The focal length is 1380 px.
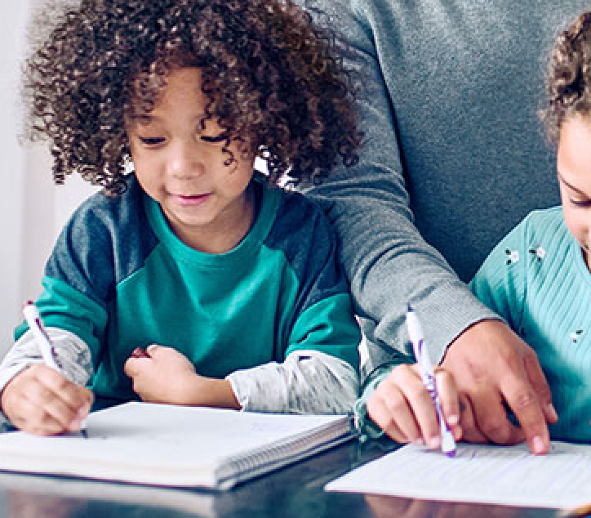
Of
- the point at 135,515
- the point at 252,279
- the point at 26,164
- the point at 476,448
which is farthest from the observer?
the point at 26,164

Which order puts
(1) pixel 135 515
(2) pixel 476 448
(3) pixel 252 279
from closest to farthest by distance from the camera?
1. (1) pixel 135 515
2. (2) pixel 476 448
3. (3) pixel 252 279

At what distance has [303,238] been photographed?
1.44m

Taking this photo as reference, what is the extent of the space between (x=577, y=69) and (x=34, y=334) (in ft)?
1.84

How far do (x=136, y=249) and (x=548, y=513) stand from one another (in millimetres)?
630

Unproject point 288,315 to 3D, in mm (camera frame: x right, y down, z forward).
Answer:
(-7, 59, 1441)

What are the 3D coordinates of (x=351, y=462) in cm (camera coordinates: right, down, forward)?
(5, 16, 112)

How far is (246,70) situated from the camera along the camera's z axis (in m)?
1.39

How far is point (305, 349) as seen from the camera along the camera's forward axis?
1.38m

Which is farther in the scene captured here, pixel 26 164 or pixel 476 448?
pixel 26 164

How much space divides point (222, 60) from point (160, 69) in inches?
2.5

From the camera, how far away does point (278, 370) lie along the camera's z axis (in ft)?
4.41

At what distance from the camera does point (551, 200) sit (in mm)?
1585

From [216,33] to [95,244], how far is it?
0.25 metres

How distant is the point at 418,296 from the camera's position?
1306 mm

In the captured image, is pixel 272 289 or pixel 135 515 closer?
pixel 135 515

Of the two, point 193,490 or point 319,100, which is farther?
point 319,100

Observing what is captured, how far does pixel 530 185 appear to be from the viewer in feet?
5.17

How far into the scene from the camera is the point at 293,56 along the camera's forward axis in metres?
1.44

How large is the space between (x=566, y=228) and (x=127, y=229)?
450 mm

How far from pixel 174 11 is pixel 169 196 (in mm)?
194

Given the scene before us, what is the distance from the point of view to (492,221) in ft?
5.16

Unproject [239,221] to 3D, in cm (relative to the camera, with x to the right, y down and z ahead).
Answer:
(-6, -4, 146)
